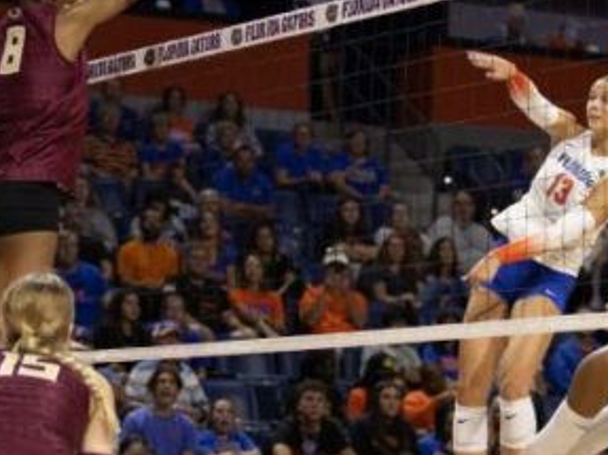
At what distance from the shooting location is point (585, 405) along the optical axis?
26.7 feet

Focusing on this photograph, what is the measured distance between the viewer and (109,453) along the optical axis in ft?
24.3

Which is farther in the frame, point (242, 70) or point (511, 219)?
point (242, 70)

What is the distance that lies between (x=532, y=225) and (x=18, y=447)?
12.7 ft

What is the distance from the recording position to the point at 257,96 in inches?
900

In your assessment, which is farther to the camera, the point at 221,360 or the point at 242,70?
the point at 242,70

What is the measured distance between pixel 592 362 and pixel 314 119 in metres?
12.8

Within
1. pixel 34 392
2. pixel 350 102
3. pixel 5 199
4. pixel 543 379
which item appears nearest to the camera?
pixel 34 392

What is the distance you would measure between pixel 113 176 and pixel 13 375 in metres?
12.4

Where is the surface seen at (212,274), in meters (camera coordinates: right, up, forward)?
(-0.74, -0.38, 18.04)

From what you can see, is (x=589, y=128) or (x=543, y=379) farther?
(x=543, y=379)

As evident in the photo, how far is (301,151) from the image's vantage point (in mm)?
20127

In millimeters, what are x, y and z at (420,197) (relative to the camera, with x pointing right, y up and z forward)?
(1111, 283, 21256)

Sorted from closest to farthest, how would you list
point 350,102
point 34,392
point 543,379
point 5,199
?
point 34,392, point 5,199, point 543,379, point 350,102

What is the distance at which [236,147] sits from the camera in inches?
778

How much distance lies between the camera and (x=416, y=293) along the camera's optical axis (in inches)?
708

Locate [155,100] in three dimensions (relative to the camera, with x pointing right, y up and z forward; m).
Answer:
(-1.47, 1.26, 22.19)

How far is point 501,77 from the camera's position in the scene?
34.1 feet

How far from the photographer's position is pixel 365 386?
16.8m

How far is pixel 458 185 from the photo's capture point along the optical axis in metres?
20.7

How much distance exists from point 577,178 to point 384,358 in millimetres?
6702

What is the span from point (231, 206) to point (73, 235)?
2202mm

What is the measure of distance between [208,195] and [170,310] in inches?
93.8
